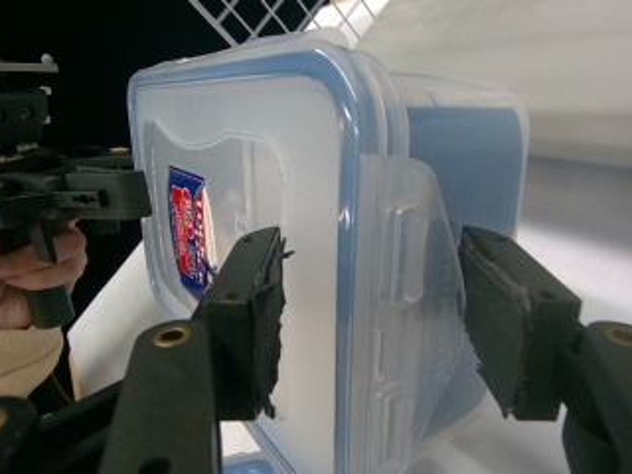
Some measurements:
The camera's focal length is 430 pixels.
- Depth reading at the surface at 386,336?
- 8.9 cm
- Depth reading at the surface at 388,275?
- 8.6 cm
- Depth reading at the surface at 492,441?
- 15.9 cm
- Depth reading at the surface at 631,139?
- 16.9 cm
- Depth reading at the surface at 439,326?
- 9.6 cm
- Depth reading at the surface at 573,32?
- 22.0 cm
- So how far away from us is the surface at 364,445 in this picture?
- 9.4 cm
